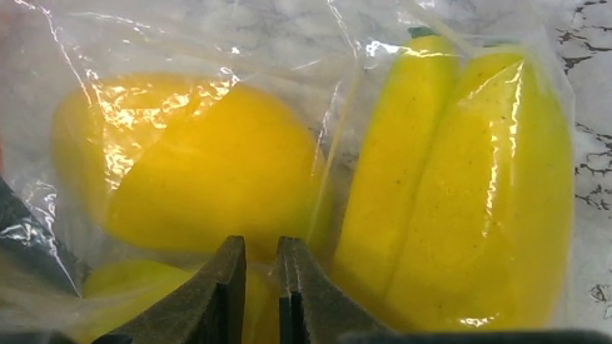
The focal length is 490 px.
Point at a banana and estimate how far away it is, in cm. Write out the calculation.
Location: (422, 79)
Edge pixels: (359, 159), (419, 177)
Span in the image = √((419 - 359)² + (177 - 159)²) = 63 px
Physical span ≈ 1.8 cm
Distance = focal length · physical span / span in the image = 490 · 1.8 / 63 = 14.0 cm
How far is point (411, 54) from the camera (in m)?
0.134
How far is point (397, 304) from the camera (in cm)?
12.2
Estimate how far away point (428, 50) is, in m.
0.133
